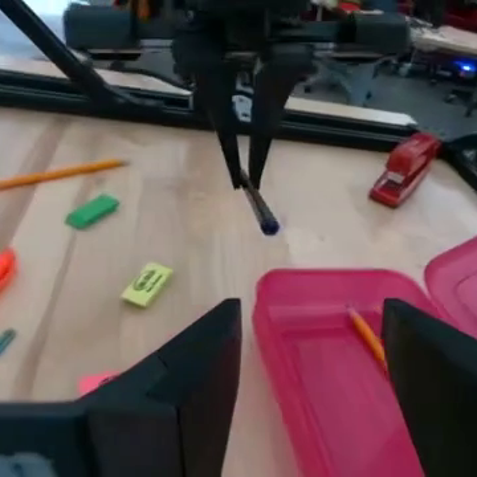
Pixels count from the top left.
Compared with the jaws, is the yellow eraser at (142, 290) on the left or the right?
left

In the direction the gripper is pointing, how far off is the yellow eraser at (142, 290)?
approx. 0.191 m

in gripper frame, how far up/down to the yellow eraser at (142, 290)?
0.091 m down

